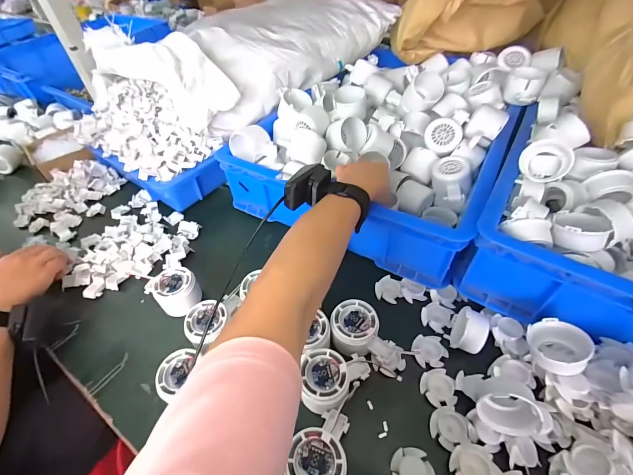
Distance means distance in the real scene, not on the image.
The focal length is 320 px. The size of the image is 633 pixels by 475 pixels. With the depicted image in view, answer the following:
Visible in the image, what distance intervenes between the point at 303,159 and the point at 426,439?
409 mm

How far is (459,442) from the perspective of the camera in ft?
1.132

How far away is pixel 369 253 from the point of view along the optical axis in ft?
1.652

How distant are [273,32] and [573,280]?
0.651 m

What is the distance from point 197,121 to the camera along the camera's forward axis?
550mm

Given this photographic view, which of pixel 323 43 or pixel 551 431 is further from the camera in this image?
pixel 323 43

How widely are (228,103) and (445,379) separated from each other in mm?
534

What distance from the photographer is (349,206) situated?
31.8 cm

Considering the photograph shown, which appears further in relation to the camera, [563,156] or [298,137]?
[298,137]

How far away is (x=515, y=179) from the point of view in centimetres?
42.1

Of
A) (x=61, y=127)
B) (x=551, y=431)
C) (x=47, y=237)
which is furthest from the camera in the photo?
(x=61, y=127)

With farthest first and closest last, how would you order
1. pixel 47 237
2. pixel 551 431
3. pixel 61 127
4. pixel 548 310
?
pixel 61 127, pixel 47 237, pixel 548 310, pixel 551 431

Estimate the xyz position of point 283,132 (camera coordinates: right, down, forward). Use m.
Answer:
(-0.063, -0.194, 0.577)

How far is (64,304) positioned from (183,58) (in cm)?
44.5

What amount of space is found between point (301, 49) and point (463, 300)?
1.816 ft

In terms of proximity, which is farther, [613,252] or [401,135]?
[401,135]

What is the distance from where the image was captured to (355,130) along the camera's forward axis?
22.05 inches

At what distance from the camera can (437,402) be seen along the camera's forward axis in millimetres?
369

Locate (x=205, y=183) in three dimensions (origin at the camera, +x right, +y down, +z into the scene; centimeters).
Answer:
(-22.2, -10.8, 61.7)

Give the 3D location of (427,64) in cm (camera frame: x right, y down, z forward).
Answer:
(24.1, -38.2, 70.4)

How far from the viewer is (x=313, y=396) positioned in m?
0.337

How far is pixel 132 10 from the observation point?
158.6 cm

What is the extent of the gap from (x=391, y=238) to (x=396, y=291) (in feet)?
0.256
